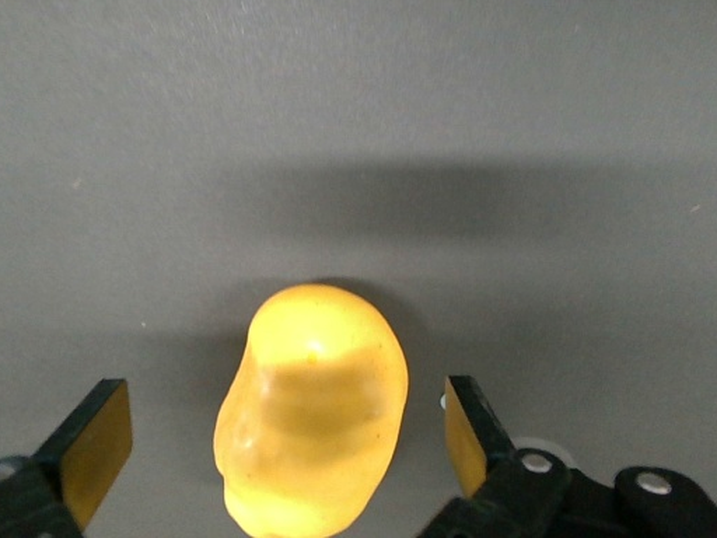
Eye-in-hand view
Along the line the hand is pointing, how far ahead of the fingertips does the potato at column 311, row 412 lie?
The potato at column 311, row 412: 0.009m.
